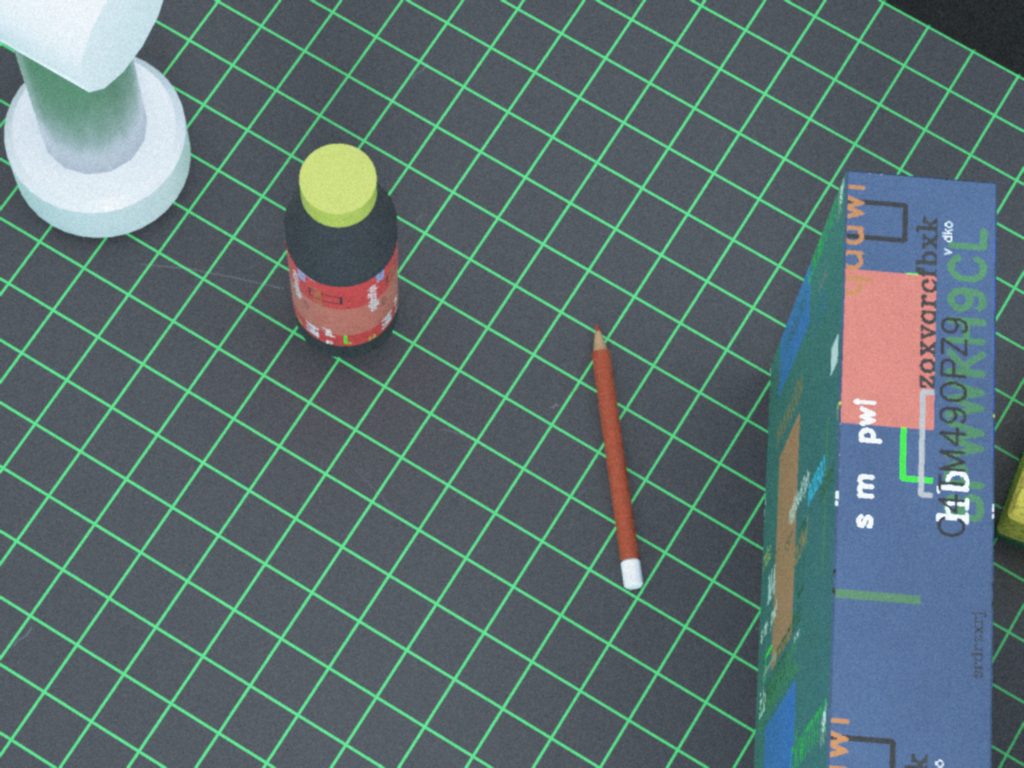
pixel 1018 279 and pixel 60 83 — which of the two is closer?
pixel 60 83

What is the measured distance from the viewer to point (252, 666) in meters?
1.056

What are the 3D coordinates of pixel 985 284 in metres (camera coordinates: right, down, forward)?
(0.170, -0.036, 0.904)

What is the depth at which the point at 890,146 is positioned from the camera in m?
1.149

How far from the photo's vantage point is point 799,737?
0.916 m

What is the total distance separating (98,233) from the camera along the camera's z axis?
1.111 metres

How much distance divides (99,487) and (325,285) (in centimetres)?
14.2

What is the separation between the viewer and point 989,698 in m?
0.852

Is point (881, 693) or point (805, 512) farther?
point (805, 512)

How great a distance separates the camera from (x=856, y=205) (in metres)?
0.912

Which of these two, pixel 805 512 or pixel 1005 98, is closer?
pixel 805 512

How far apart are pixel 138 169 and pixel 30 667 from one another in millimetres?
219

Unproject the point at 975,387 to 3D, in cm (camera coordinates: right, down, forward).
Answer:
(16.4, 0.1, 89.0)

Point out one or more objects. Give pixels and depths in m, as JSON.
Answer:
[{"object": "pen", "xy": [616, 463], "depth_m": 1.084}]

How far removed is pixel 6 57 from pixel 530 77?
0.783 feet

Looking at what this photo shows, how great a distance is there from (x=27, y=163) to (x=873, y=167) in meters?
0.378

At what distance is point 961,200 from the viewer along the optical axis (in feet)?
3.000

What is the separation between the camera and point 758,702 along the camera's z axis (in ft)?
3.448
